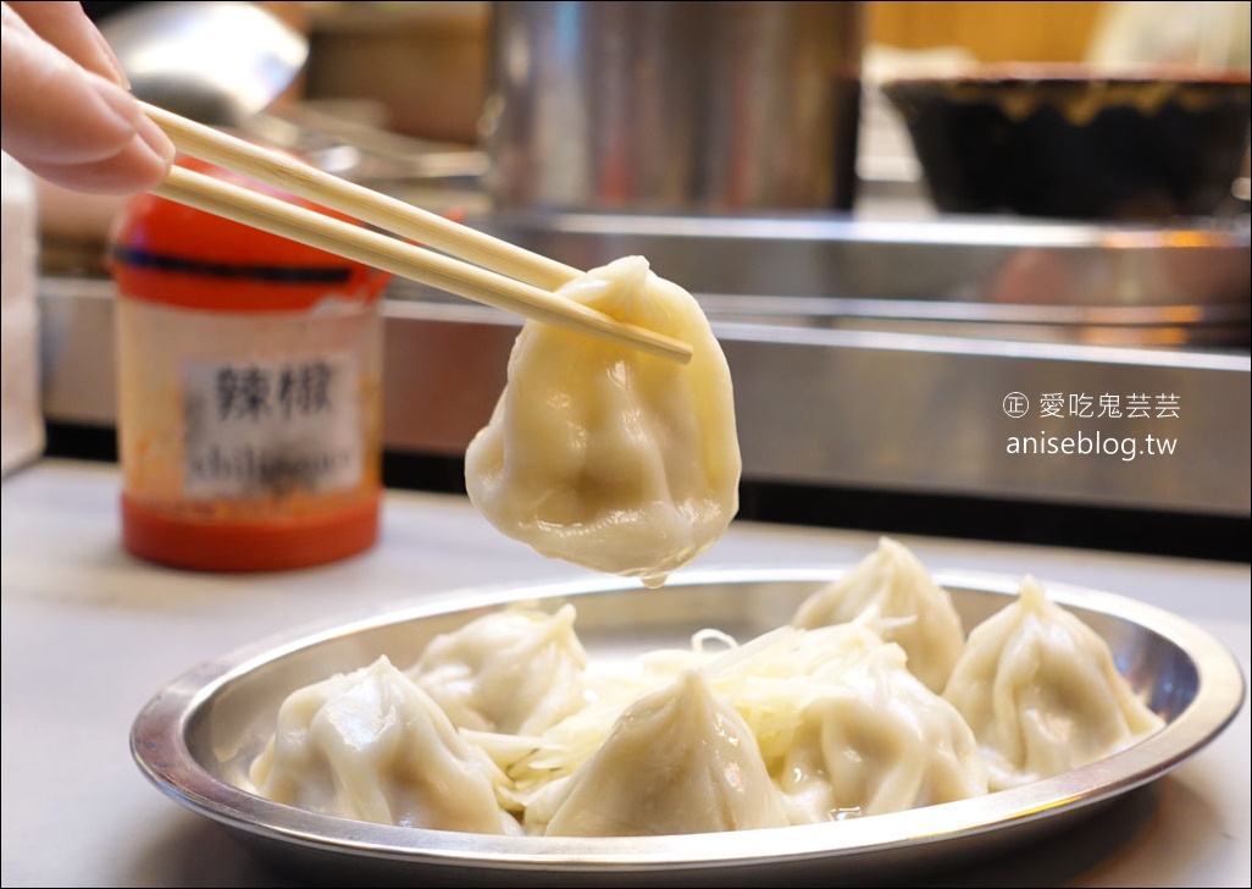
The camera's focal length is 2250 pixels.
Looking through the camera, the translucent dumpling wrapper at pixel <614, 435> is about 459 millimeters away.
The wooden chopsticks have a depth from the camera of 417 millimeters.
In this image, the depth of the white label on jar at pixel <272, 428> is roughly 630 millimeters.
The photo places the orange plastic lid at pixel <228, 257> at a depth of 618 millimeters.
